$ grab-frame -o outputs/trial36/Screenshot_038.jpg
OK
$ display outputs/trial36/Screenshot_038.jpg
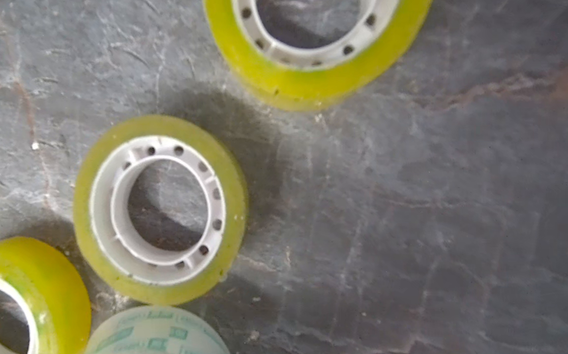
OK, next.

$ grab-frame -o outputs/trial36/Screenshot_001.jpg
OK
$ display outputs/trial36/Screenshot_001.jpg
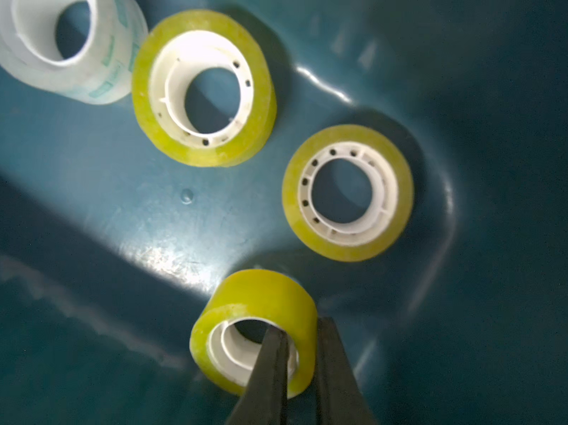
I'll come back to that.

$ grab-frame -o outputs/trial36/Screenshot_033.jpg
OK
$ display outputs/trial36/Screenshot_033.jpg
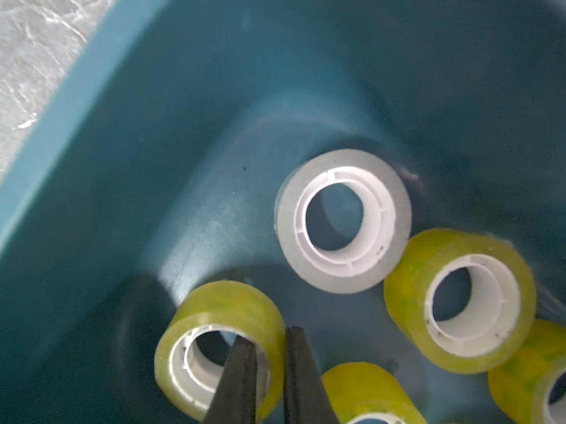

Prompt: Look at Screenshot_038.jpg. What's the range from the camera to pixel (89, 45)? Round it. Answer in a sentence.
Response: I'd estimate 10 cm.

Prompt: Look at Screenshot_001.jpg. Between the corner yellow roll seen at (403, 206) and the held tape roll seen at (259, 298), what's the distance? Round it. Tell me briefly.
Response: About 6 cm apart.

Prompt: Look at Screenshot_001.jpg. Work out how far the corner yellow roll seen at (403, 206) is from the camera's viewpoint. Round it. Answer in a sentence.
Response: Its depth is about 9 cm.

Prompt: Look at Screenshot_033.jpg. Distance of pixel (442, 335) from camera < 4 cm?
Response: no

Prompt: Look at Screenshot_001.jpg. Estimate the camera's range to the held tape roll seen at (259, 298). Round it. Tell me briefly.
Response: Roughly 9 cm.

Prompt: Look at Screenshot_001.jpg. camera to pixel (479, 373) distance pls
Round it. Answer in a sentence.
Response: Its depth is about 7 cm.

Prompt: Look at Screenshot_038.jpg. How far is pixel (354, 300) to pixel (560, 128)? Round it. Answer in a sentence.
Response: They're about 6 cm apart.

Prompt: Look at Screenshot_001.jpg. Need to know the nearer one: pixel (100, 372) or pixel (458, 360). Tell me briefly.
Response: Pixel (458, 360).

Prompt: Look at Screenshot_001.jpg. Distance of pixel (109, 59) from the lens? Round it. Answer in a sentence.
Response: The depth is 9 cm.

